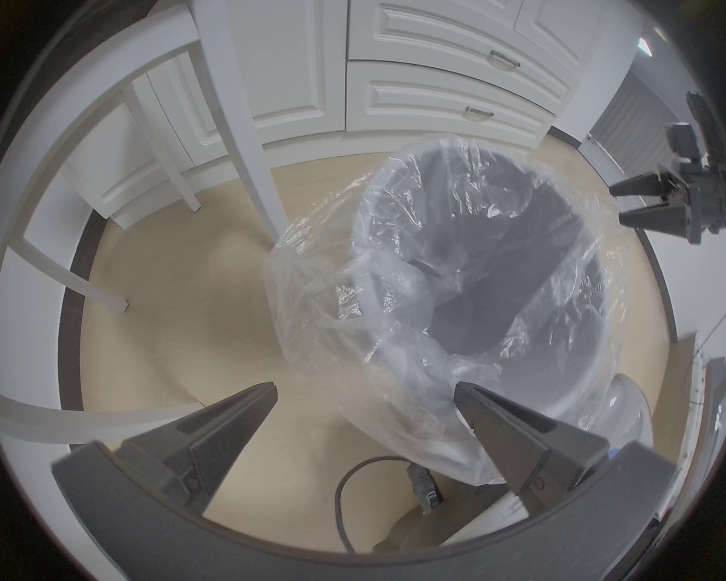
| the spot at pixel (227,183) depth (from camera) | 45 centimeters |
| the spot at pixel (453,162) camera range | 15 centimeters |
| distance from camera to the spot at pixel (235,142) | 12 centimeters |
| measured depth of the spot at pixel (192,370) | 28 centimeters |
